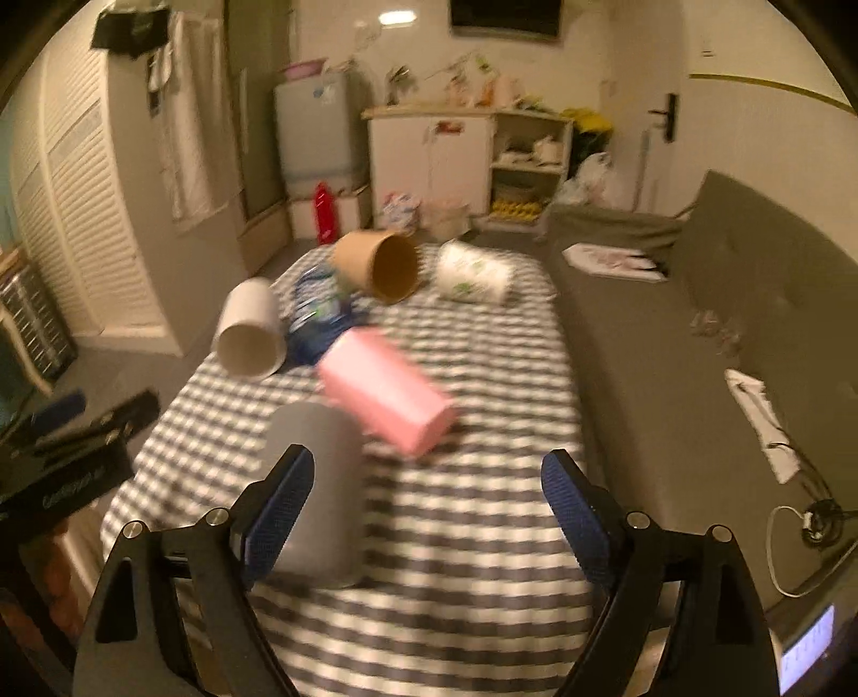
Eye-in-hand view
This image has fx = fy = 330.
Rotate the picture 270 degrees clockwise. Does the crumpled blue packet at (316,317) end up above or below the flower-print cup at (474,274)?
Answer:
below
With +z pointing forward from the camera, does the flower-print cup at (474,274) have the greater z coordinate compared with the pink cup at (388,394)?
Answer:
yes
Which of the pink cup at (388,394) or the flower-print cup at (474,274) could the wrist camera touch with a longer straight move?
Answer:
the flower-print cup
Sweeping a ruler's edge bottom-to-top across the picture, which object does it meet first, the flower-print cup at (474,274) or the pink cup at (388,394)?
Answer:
the pink cup
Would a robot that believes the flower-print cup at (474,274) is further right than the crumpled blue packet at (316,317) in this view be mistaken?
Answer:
no
